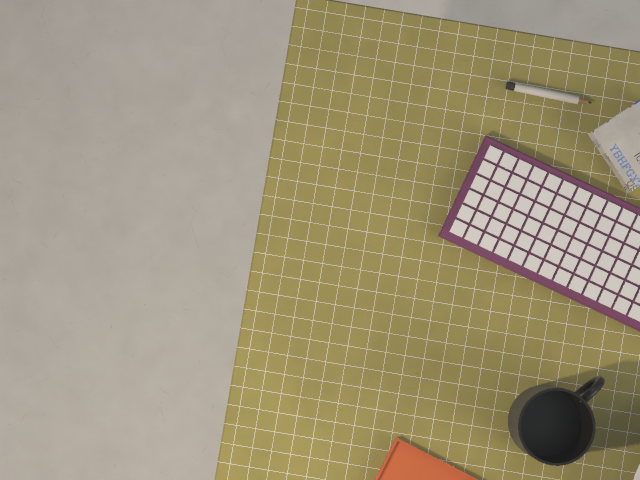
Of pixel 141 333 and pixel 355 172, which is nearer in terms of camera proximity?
pixel 355 172

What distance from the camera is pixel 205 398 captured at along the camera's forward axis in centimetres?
264.3

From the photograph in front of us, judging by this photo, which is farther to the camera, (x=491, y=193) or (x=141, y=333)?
(x=141, y=333)

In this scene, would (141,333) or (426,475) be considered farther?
(141,333)

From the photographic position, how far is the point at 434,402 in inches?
78.88

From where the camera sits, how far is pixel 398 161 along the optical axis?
6.619 feet

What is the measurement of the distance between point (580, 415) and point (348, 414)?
0.878 feet

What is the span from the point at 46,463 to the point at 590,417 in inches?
40.72

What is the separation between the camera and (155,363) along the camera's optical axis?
2646 mm

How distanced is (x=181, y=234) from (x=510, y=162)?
0.791 m

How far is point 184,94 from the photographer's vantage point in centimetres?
266.7

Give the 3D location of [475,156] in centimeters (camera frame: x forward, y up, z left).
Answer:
(201.1, 9.7, -18.2)

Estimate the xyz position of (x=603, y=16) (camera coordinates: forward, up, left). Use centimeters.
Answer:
(267.3, 34.7, -44.0)

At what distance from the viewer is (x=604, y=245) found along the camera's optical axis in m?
1.999

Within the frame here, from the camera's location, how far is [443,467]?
199.7 cm

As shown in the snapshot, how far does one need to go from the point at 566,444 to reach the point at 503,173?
12.70 inches

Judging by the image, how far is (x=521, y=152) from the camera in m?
2.005
